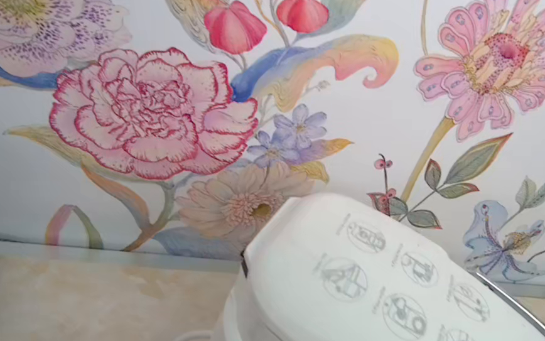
pixel (x=45, y=114) depth estimate: 37.0 cm
depth to pixel (x=199, y=337): 41.6 cm
range to pixel (x=356, y=121): 39.0 cm
far object pixel (x=10, y=148) vs pixel (x=473, y=224): pixel (x=473, y=224)
camera range to pixel (x=498, y=142): 42.0 cm
spatial distance pixel (x=356, y=121) to pixel (x=498, y=142): 16.6 cm
pixel (x=121, y=132) range from camera: 38.5 cm
